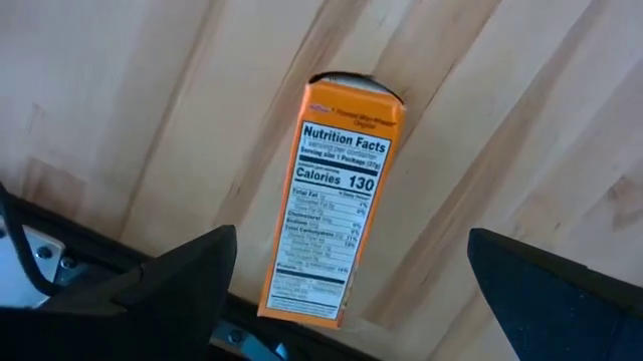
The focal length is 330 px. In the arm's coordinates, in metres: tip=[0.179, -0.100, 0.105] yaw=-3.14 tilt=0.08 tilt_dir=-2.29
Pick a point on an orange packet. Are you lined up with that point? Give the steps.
Orange packet: at (337, 226)
Going straight down, the gripper lands at: (344, 205)
Gap right in the picture ≈ -0.003 m
Gap up in the picture ≈ -0.010 m
Picture right, in the arm's axes = (cos(yaw), sin(yaw)) = (cos(-3.14), sin(-3.14)) = (-1.000, -0.002)
Picture up, in the arm's axes = (-sin(yaw), cos(yaw)) = (0.002, -1.000)
Move = gap right × picture right + gap up × picture up = -0.003 × (-1.000, -0.002) + (-0.010) × (0.002, -1.000) = (0.003, 0.010) m
Target = tip + move = (0.179, -0.100) + (0.003, 0.010) = (0.182, -0.090) m
Length of the move = √(0.003² + 0.010²) = 0.010 m
Lined up (within 0.02 m)? 0.010 < 0.02, so yes
